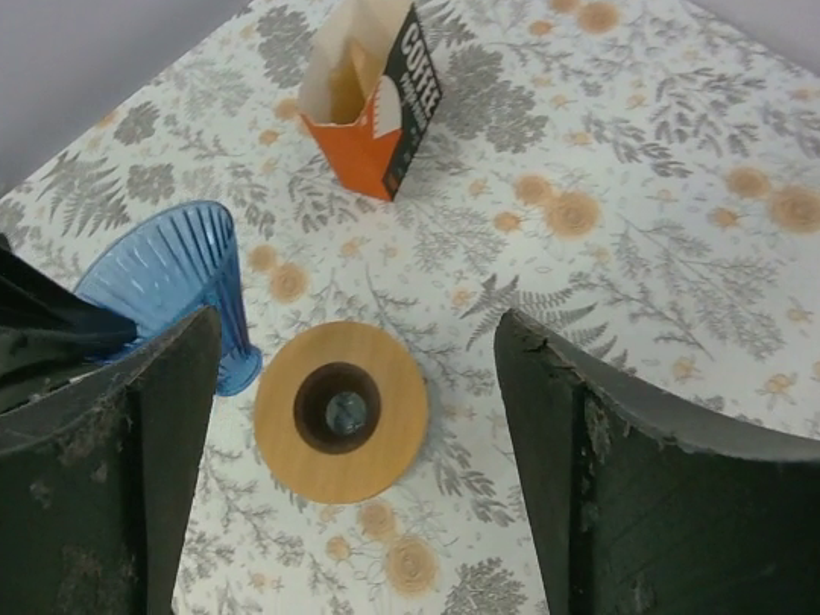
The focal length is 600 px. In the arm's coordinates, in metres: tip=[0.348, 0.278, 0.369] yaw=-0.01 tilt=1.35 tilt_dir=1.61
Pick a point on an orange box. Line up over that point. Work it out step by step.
Orange box: at (375, 34)
Spot straight below the gripper: (472, 469)
Offset right in the picture ≈ -0.039 m
Offset up in the picture ≈ 0.341 m
Picture right, in the arm's axes = (cos(yaw), sin(yaw)) = (cos(-0.01), sin(-0.01)) = (1.000, -0.010)
Picture up, in the arm's axes = (-sin(yaw), cos(yaw)) = (0.010, 1.000)
Move = offset right × picture right + offset up × picture up = -0.039 × (1.000, -0.010) + 0.341 × (0.010, 1.000) = (-0.036, 0.341) m
Target = tip + move = (0.348, 0.278) + (-0.036, 0.341) = (0.312, 0.619) m
Distance to move = √((-0.036)² + 0.341²) = 0.343 m
Lined up before the move (within 0.02 m)? 0.343 ≥ 0.02, so no
